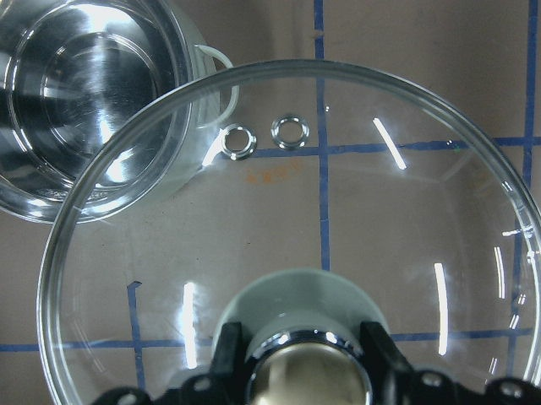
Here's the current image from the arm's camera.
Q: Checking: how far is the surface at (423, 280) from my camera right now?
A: 18.8 inches
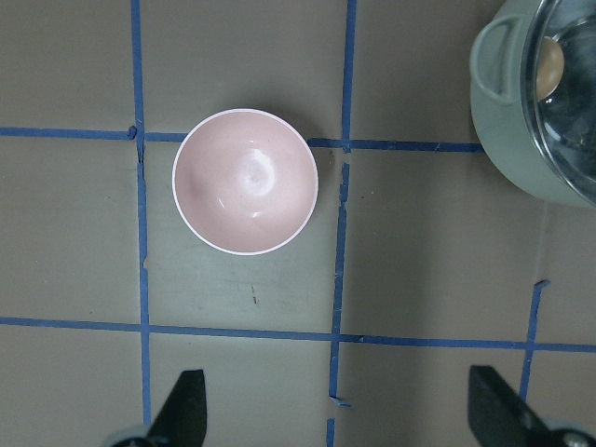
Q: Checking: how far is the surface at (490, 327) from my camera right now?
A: 20.8 inches
